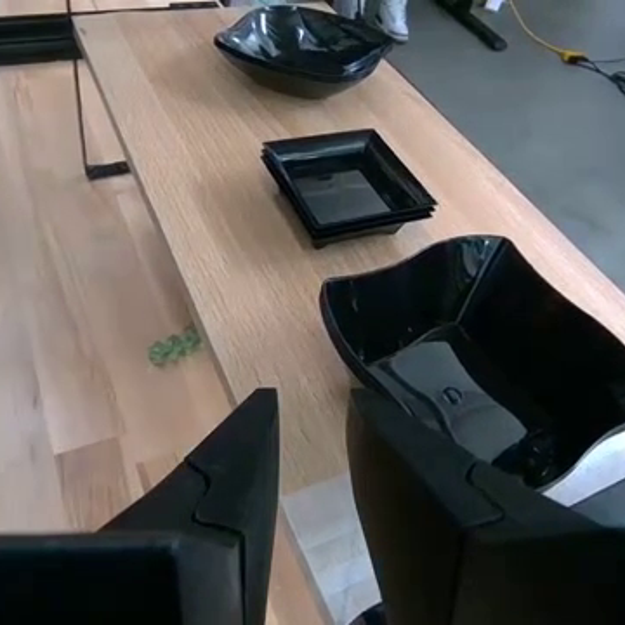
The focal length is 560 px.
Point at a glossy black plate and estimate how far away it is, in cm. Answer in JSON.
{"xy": [460, 337], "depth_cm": 22.2}
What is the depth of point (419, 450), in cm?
7.7
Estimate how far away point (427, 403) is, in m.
0.202
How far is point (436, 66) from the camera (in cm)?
261.5
